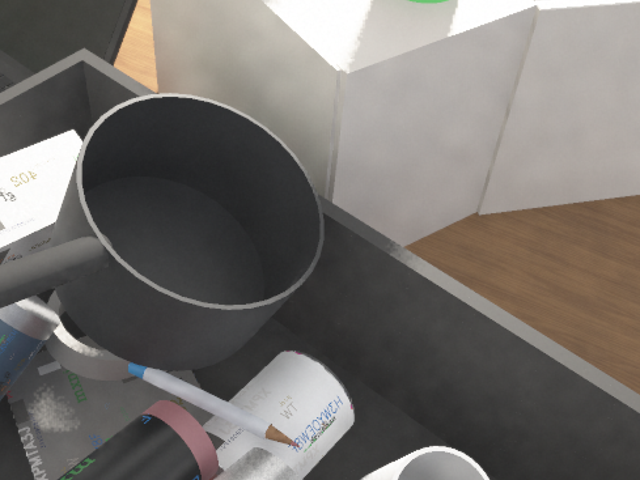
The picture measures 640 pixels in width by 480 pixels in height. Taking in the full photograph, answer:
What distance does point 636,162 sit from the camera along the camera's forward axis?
87.4 centimetres

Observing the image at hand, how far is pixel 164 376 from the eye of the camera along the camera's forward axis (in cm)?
57.2

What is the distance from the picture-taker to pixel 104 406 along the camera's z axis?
0.672 metres

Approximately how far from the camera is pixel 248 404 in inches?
22.55

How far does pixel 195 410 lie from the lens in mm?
675

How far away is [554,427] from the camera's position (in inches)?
23.35
